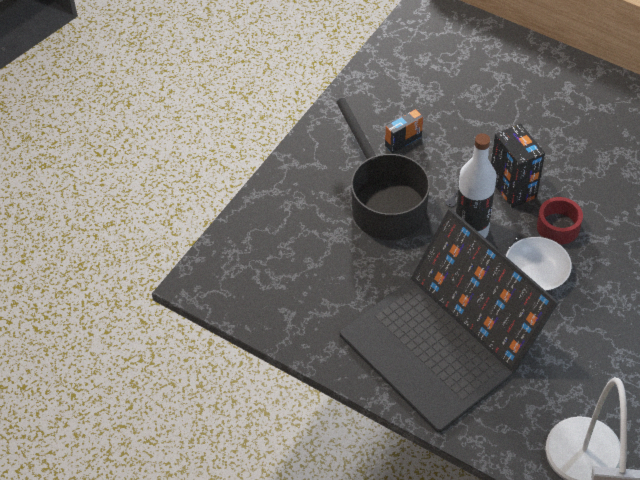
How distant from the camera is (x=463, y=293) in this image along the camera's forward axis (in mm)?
2739

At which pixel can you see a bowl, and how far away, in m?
(541, 261), 2.859 m

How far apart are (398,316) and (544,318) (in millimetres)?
319

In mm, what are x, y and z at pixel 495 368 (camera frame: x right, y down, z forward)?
(356, 261, 2691)

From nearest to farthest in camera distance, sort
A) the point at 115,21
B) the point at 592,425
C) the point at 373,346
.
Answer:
1. the point at 592,425
2. the point at 373,346
3. the point at 115,21

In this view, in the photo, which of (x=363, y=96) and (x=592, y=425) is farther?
(x=363, y=96)

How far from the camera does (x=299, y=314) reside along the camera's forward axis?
9.162ft

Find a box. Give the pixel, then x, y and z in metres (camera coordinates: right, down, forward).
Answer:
[517, 165], at (0.422, -0.159, 2.838)

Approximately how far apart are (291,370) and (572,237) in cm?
68.5

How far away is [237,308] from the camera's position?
280.4cm

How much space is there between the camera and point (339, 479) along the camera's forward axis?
3.557m

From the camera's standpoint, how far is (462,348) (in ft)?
8.926

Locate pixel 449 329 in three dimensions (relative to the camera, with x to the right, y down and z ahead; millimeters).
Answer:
(268, 185, 2750)

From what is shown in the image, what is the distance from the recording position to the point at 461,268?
8.968ft

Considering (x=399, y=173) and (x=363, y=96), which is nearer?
(x=399, y=173)

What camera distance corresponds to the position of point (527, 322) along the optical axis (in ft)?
8.674

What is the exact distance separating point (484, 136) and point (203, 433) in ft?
4.530

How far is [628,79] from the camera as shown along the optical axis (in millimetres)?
3177

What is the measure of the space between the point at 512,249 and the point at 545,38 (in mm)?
674
